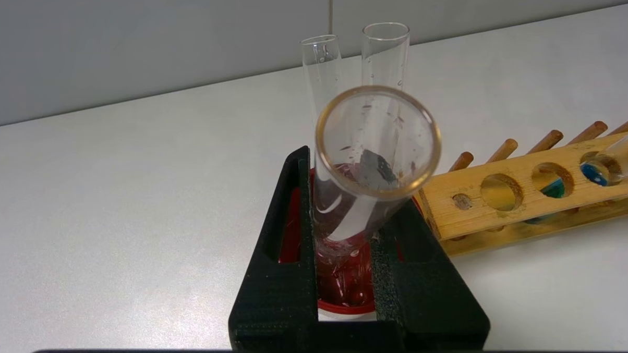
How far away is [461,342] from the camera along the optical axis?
6.7 cm

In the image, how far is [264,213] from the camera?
276 mm

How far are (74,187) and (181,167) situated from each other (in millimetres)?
97

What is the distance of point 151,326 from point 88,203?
124 millimetres

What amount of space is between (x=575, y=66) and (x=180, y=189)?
392 mm

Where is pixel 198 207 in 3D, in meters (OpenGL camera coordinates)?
(-0.097, -0.026, -0.281)

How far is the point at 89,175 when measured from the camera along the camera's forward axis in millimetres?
299

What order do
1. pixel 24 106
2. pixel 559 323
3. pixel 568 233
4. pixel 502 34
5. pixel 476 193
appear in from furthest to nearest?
pixel 502 34 → pixel 24 106 → pixel 568 233 → pixel 559 323 → pixel 476 193

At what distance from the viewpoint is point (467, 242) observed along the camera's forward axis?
24.8cm

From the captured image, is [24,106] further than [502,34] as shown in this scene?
No

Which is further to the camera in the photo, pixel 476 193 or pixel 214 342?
pixel 214 342

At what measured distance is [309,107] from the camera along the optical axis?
1.055ft

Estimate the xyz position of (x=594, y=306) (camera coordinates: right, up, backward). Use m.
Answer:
(0.194, -0.090, -0.237)

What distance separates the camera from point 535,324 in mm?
233

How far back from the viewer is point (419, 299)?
0.072m

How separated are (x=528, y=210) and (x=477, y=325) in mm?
139

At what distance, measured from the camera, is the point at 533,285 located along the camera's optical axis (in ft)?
0.801
